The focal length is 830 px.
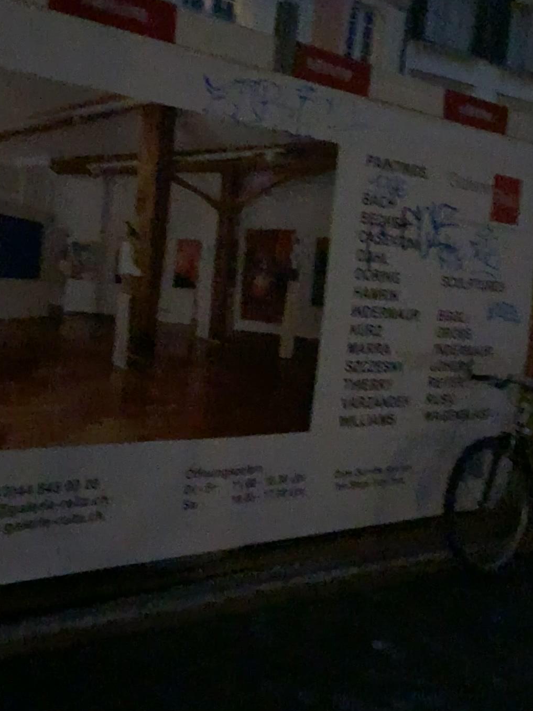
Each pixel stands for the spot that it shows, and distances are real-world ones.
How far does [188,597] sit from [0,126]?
189 centimetres

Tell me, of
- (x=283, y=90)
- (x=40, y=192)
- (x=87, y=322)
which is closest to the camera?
(x=40, y=192)

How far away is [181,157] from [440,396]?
75.5 inches

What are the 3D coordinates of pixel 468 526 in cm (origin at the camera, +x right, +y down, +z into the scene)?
(108, 91, 455)

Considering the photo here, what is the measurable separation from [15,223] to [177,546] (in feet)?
4.75

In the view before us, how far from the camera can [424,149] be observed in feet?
13.0

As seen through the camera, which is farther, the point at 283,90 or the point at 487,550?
the point at 487,550

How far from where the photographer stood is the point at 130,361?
3.14 meters

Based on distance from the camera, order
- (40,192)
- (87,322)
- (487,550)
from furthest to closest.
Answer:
(487,550)
(87,322)
(40,192)

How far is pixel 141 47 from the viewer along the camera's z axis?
3.00 metres

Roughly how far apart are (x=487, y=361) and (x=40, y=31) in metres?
2.86

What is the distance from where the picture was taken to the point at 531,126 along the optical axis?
14.7 ft

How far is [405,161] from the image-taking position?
3911mm

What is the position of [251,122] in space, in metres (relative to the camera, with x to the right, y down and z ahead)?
(-0.06, -0.94, 3.31)

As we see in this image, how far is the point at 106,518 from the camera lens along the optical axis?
126 inches

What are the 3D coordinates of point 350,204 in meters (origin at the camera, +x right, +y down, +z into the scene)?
(0.38, -0.67, 3.69)

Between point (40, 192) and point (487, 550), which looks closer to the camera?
point (40, 192)

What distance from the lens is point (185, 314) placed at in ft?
10.7

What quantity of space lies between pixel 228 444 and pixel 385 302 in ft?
3.49

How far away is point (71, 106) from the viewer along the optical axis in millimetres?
2859

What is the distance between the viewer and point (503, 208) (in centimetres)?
437

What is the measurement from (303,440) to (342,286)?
2.31ft
